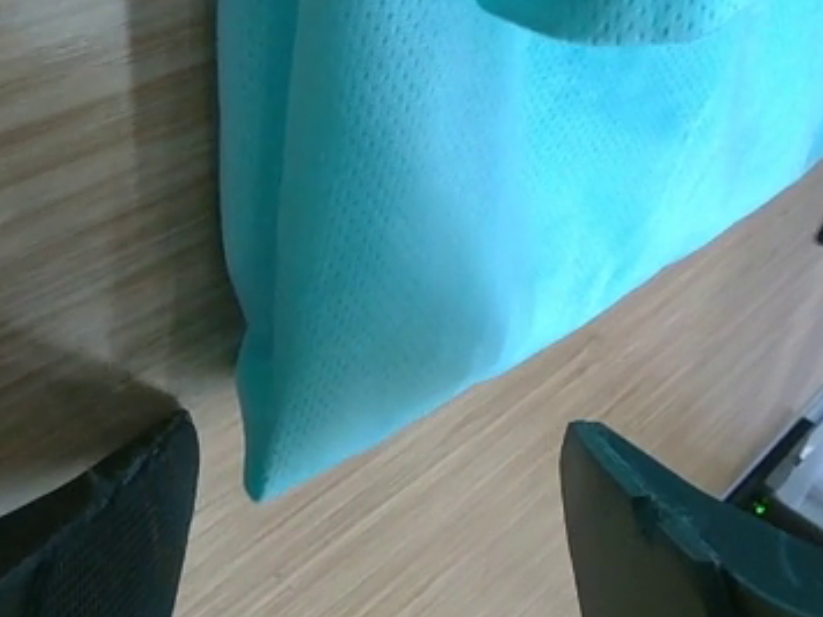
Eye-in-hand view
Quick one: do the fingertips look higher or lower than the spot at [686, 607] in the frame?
higher
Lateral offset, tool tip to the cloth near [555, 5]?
0.8in right
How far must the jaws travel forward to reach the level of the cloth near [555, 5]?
0.5in
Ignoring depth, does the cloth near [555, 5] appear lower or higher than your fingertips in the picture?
higher
